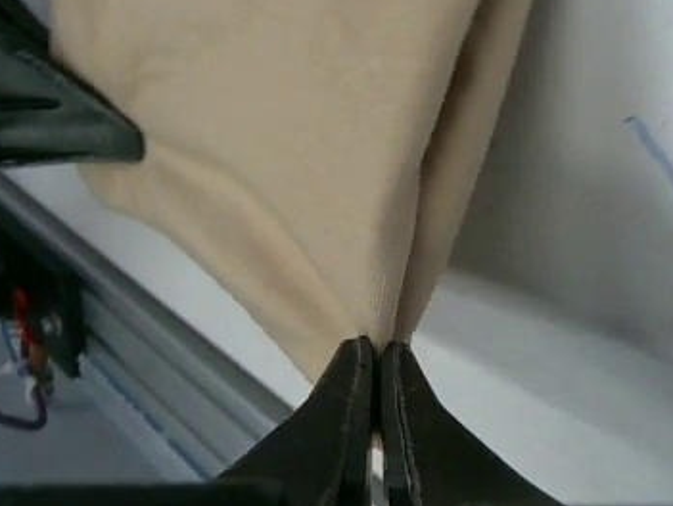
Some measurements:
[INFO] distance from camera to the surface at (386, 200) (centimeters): 19
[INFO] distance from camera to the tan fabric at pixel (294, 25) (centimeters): 22
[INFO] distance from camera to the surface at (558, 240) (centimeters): 18
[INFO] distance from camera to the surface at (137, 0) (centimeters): 28
